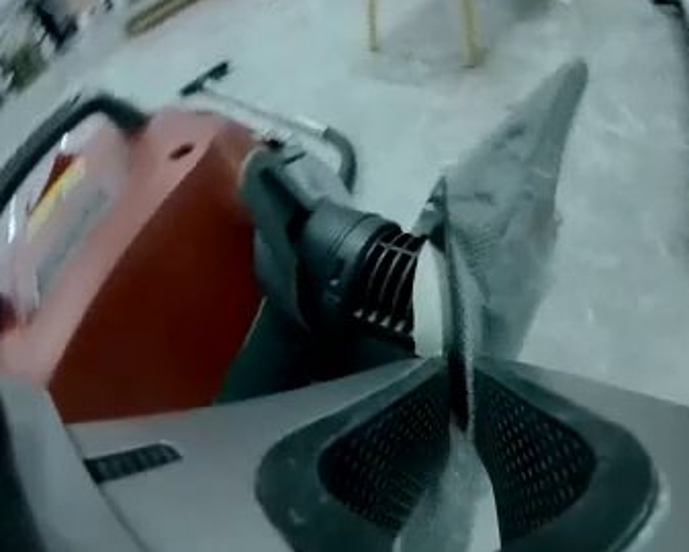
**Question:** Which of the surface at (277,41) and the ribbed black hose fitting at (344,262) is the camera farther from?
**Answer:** The surface at (277,41)

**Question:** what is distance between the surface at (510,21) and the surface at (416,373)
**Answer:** 1440 millimetres

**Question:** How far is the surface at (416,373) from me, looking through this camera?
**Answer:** 100 millimetres

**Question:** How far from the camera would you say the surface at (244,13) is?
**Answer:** 1839 millimetres

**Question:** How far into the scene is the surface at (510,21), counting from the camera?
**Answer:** 866 millimetres

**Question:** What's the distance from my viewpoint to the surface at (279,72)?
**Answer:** 1106 millimetres

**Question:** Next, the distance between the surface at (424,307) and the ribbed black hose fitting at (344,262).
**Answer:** 37 millimetres

